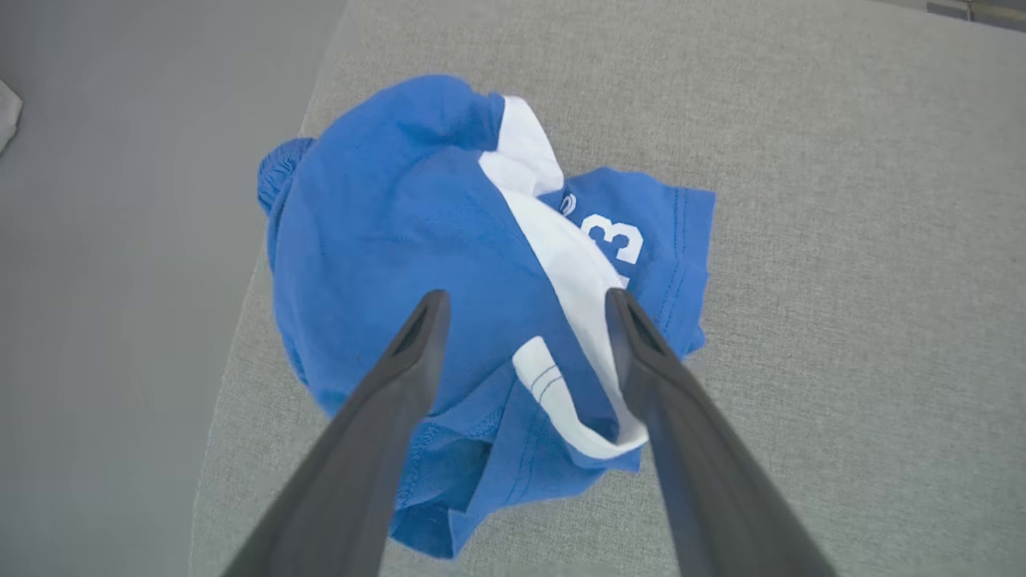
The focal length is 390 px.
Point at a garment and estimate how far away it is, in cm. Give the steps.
Position in the image: (422, 203)
Opposite edges: (407, 81), (597, 478)
Apparent size = sqrt((597 - 407)^2 + (478 - 81)^2) = 440 px
Actual size ≈ 19.3 cm
Distance from the camera = focal length * actual size / apparent size = 390 * 19.3 / 440 = 17.1 cm
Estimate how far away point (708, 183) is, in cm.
21.2
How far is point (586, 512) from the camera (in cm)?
19.4
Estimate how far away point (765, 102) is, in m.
0.219
